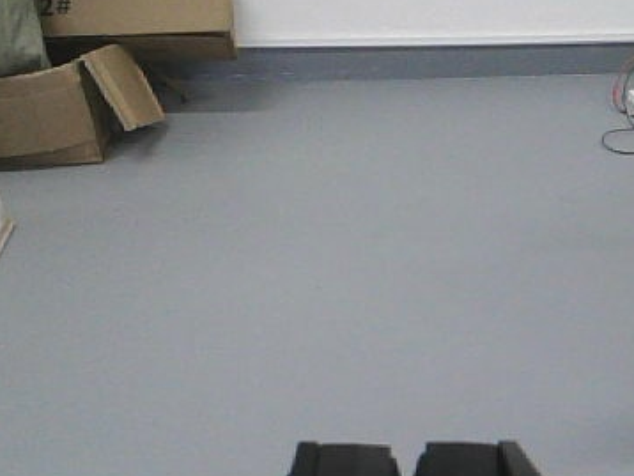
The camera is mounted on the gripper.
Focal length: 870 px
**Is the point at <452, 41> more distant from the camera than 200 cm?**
Yes

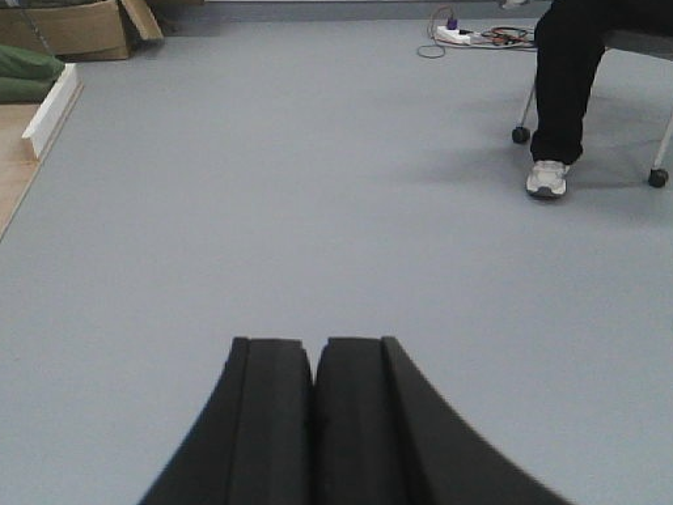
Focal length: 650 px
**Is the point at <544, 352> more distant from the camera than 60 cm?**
Yes

